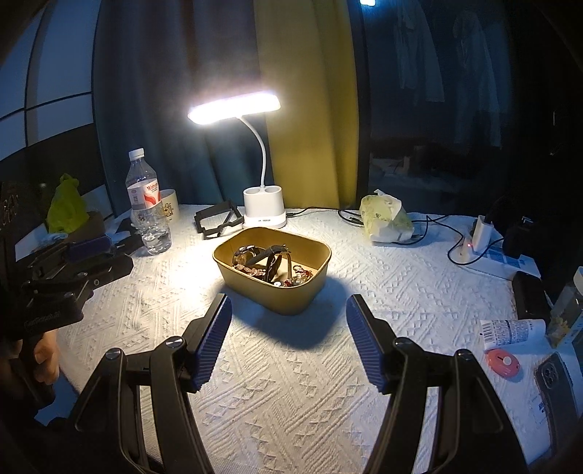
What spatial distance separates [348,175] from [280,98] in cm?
23.9

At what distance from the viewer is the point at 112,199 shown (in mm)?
638

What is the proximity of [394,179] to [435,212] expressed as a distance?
0.153 metres

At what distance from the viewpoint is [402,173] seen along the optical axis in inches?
19.87

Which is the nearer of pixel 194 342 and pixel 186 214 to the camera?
pixel 194 342

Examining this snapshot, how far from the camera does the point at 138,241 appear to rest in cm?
44.2

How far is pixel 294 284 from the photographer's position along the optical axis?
296 mm

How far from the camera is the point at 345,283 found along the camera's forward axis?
32.2cm

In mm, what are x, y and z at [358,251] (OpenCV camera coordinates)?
(125, 18, 392)

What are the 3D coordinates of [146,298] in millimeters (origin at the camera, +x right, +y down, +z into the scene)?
(-235, 93, 305)

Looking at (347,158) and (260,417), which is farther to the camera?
(347,158)

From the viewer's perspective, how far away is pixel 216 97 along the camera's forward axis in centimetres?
45.6

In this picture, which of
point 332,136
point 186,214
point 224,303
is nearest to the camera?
point 224,303

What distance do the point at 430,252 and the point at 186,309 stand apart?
1.407 feet

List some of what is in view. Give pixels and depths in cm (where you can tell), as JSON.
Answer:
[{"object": "charger", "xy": [481, 233], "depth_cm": 28.3}, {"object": "tube", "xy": [514, 330]}]

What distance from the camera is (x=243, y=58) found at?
1.322 ft

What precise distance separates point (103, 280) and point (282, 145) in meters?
0.464

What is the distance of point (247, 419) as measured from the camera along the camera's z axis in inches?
6.30
